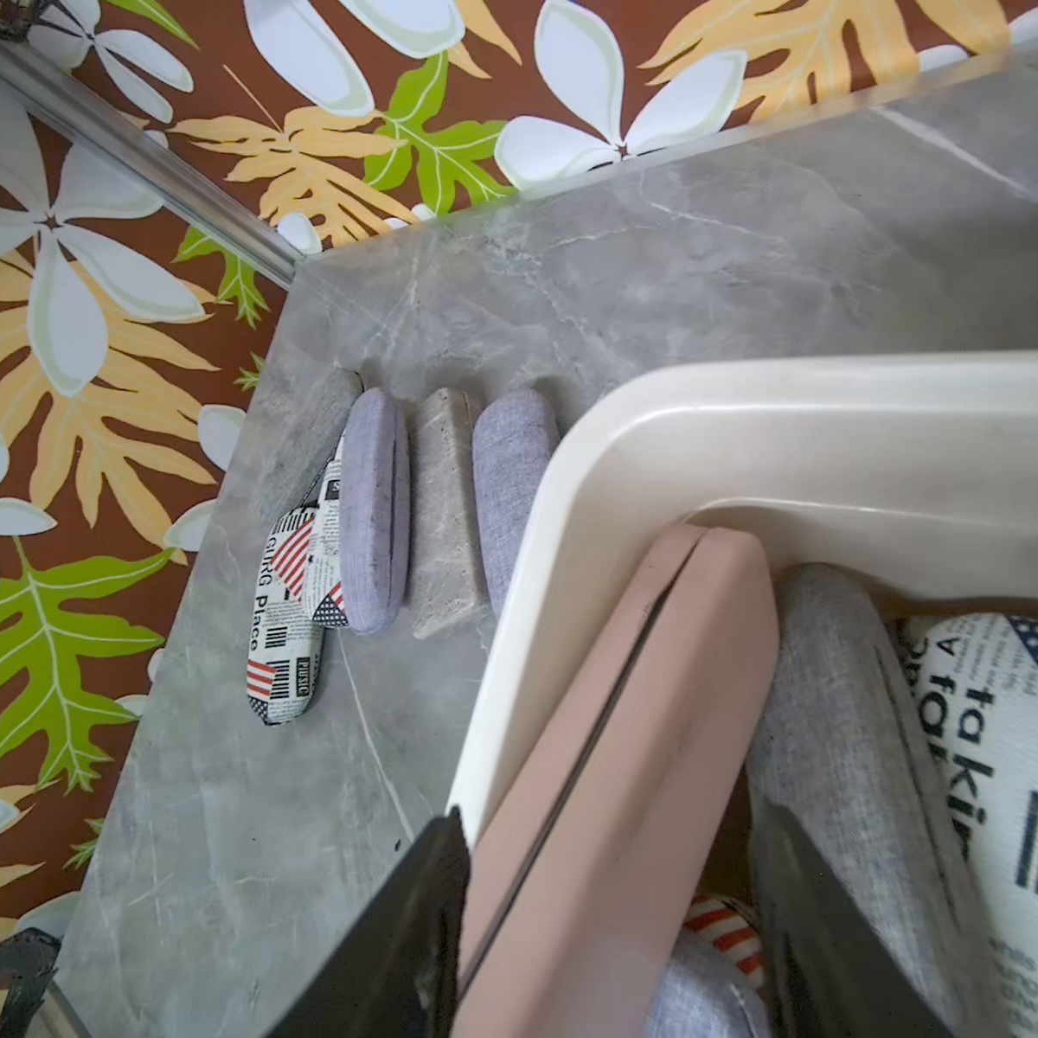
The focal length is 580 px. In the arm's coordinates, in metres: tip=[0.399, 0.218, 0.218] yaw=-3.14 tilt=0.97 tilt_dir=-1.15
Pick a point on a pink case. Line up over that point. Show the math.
Pink case: pixel (616, 765)
Going straight down, the gripper lands at: (828, 803)
Error right in the image ≈ -0.021 m
Error up in the image ≈ 0.012 m
Image right, in the arm's axes = (cos(yaw), sin(yaw)) = (cos(-3.14), sin(-3.14)) = (-1.000, -0.002)
Image up, in the arm's axes = (-sin(yaw), cos(yaw)) = (0.002, -1.000)
Move = error right · image right + error up · image up = -0.021 · (-1.000, -0.002) + 0.012 · (0.002, -1.000) = (0.021, -0.012) m
Goal = tip + move = (0.399, 0.218) + (0.021, -0.012) = (0.420, 0.206) m
Distance to move = √(0.021² + (-0.012)²) = 0.024 m
Lined up before the move (within 0.02 m)? 0.024 ≥ 0.02, so no
